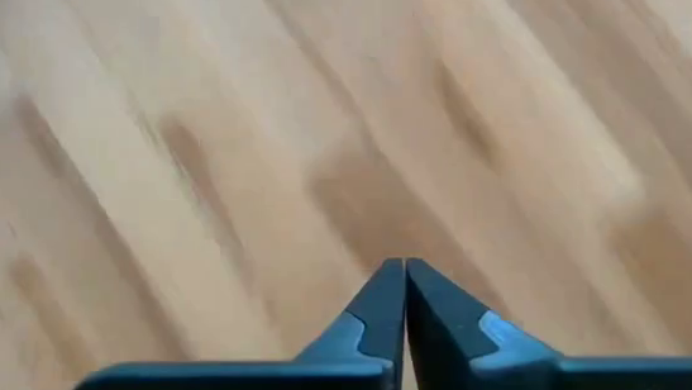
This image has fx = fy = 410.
**Question:** How much distance separates the camera from the surface at 285,109?
**Answer:** 203 millimeters

**Question:** Please verify whether the lens is less than 300 millimeters from the surface at 595,215. Yes or no?
**Answer:** Yes

**Question:** Depth estimate for the surface at 590,196, please.
**Answer:** 186 millimeters

**Question:** how far apart the surface at 590,196 and the surface at 595,215
**Answer:** 9 millimeters

**Question:** Less than 79 millimeters between the lens and the surface at 421,113? Yes or no?
**Answer:** No

